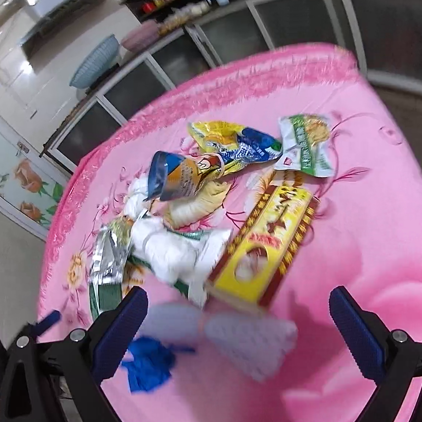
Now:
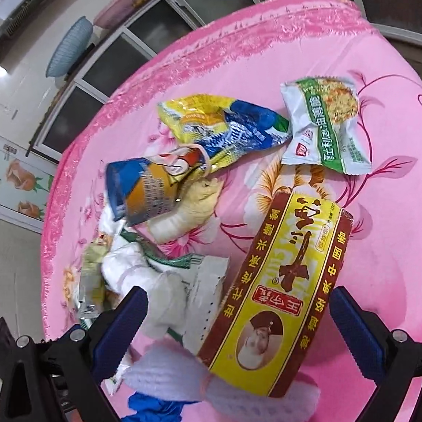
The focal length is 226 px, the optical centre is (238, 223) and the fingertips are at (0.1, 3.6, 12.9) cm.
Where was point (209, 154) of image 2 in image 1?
[224, 161]
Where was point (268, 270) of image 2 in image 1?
[259, 225]
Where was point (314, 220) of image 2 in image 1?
[291, 199]
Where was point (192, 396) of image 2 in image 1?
[191, 336]
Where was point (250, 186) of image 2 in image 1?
[251, 187]
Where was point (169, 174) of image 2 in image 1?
[197, 167]
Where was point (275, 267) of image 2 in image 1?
[263, 221]
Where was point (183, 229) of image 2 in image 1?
[197, 214]
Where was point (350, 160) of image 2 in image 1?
[320, 168]
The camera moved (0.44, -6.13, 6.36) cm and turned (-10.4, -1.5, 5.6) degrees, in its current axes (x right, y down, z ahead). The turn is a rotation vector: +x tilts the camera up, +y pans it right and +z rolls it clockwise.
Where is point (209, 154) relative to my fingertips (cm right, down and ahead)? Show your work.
In image 1: (224, 161)
Lens distortion: small
Corrected for the turn = (224, 161) rotated by (10.4, 1.5, -5.6) degrees = (221, 116)
Disparity in y = 116 - 154 = -38 px
Pixels from centre = 116 - 223 = -107 px
Depth = (focal length * move down - pixels from centre * move ahead) / disparity = (226 * (-6.13) - (-107) * 6.36) / (-38) = (-1385.38 - (-680.52)) / (-38) = -704.86 / (-38) = 18.5 cm
Right of the camera ~ -2.5 cm
Down from the camera ~ -5.9 cm
Offset = (right, down, depth) - fingertips = (-2.5, -5.9, 18.5) - (0.1, 3.6, 12.9) = (-2.6, -9.5, 5.6) cm
Would the fingertips close on that exact spot? no
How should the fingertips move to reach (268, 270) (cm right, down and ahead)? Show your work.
In image 1: (259, 225)
Lens distortion: small
Corrected for the turn = (259, 225) rotated by (10.4, 1.5, -5.6) degrees = (263, 181)
Disparity in y = 181 - 270 = -89 px
Pixels from centre = 181 - 223 = -42 px
Depth = (focal length * move down - pixels from centre * move ahead) / disparity = (226 * (-6.13) - (-42) * 6.36) / (-89) = (-1385.38 - (-267.12)) / (-89) = -1118.26 / (-89) = 12.6 cm
Right of the camera = (x - centre x) * depth / focal length = (268 - 238) * 12.6 / 226 = 1.7 cm
Down from the camera = (y - centre y) * depth / focal length = (270 - 223) * 12.6 / 226 = 2.6 cm
Offset = (right, down, depth) - fingertips = (1.7, 2.6, 12.6) - (0.1, 3.6, 12.9) = (1.6, -1.0, -0.3) cm
Would the fingertips close on that exact spot? maybe
